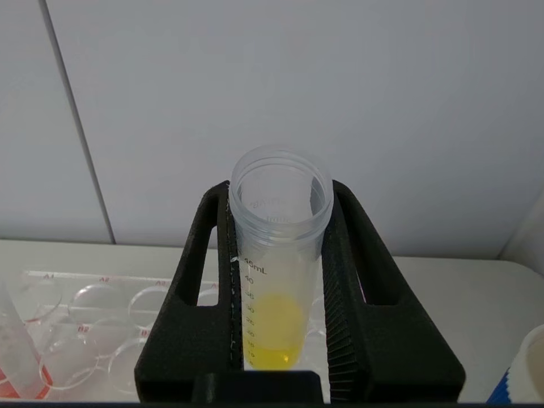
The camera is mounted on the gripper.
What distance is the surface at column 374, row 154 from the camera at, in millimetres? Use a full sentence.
The surface at column 374, row 154 appears at a camera distance of 315 millimetres.

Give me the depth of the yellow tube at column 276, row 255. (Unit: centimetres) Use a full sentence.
The yellow tube at column 276, row 255 sits 10.9 centimetres from the camera.

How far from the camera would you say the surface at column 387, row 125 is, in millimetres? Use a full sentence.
The distance from the camera to the surface at column 387, row 125 is 299 millimetres.

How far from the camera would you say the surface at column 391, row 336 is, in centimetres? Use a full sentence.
The distance from the camera to the surface at column 391, row 336 is 7.5 centimetres.

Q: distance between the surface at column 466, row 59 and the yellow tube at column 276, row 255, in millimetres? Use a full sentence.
In the real scene, the surface at column 466, row 59 and the yellow tube at column 276, row 255 are separated by 240 millimetres, point to point.

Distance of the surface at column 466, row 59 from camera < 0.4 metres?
Yep

